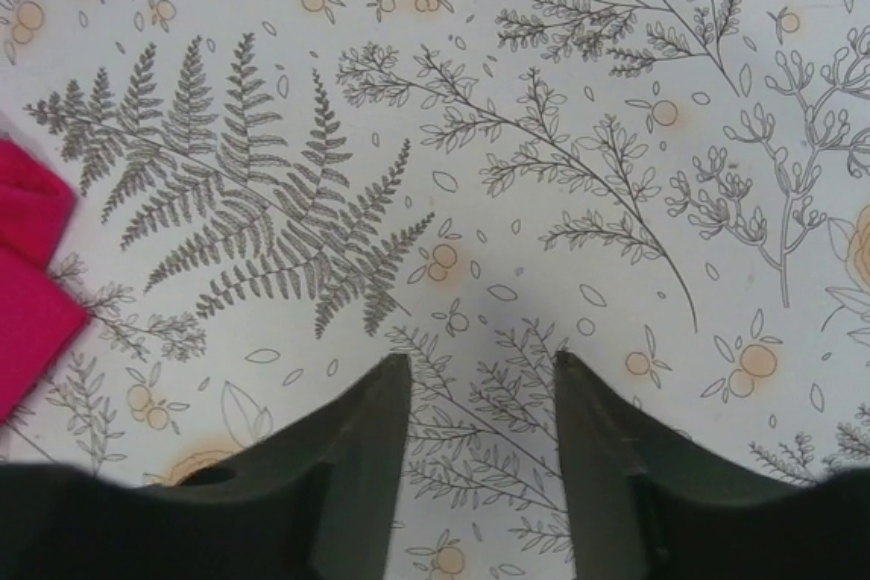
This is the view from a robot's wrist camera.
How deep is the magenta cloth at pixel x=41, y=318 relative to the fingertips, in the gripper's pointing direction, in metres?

0.05

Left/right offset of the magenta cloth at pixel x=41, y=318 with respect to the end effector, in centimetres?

16 left

